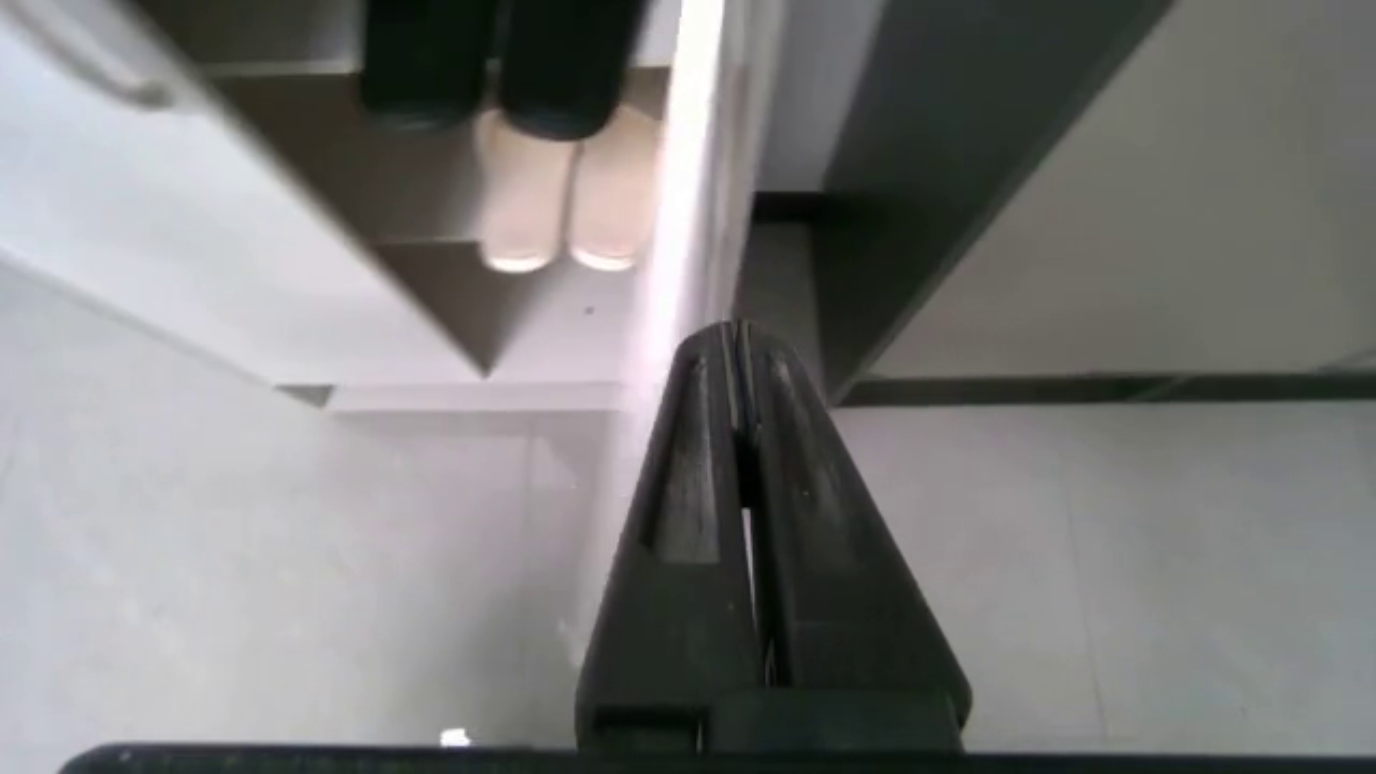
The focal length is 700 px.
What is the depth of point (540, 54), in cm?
43.2
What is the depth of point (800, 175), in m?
1.031
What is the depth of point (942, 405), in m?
1.053
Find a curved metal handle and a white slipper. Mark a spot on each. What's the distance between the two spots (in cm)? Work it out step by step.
Curved metal handle: pixel (145, 95), depth ≈ 37.4 cm
White slipper: pixel (523, 250), depth ≈ 67.2 cm
Difference across the image ≈ 13.8 cm
Depth difference = 67.2 - 37.4 = 29.8 cm
Distance = sqrt(difference across the image^2 + depth difference^2) = sqrt(13.8^2 + 29.8^2) = 32.8 cm
